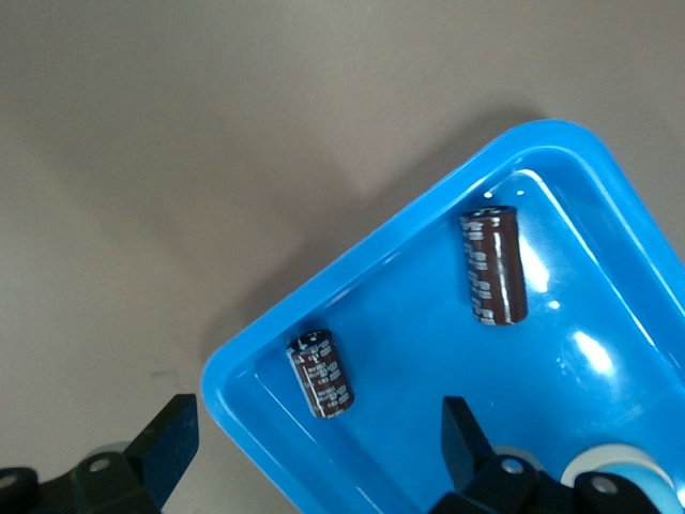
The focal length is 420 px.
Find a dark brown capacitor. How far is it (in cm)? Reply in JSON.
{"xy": [488, 227], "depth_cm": 21.1}
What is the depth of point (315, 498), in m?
0.266
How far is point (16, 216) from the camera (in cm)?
26.5
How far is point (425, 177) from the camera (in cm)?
23.7
